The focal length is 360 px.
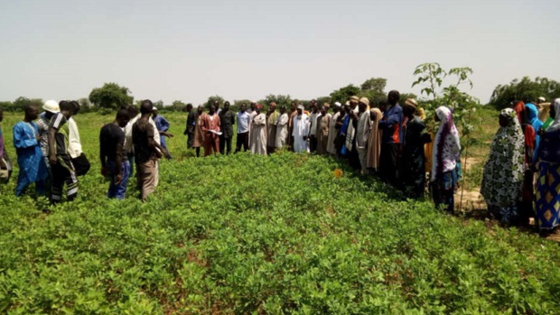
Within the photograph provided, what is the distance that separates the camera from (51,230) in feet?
15.2

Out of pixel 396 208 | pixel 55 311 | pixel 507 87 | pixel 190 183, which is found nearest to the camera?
pixel 55 311

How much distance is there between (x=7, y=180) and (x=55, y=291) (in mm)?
5892

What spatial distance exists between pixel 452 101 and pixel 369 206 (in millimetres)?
2520

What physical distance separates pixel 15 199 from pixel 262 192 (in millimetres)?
4263

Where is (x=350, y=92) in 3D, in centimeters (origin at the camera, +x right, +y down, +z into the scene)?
(930, -864, 4768)

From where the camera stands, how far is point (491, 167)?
6.41 m

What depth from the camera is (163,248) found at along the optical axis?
3910 mm

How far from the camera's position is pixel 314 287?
10.4ft

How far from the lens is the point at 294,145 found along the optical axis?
1245 centimetres

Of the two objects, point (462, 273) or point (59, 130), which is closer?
point (462, 273)

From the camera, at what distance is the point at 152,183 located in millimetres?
6551

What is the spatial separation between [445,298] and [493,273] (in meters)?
0.62

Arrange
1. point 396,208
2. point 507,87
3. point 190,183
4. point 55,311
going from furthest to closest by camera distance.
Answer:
point 507,87 → point 190,183 → point 396,208 → point 55,311

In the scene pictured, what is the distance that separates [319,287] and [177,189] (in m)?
4.64

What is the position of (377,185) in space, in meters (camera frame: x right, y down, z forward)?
(1.89, 0.55, 6.99)

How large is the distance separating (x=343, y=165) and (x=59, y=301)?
6924 mm

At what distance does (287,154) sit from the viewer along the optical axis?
10.5 meters

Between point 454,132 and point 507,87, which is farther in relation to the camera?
point 507,87

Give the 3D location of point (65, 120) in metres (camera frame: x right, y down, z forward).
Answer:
(-3.75, -0.65, 6.22)

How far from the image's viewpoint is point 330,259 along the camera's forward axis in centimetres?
355

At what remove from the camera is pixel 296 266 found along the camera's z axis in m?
3.61

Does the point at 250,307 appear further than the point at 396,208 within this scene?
No
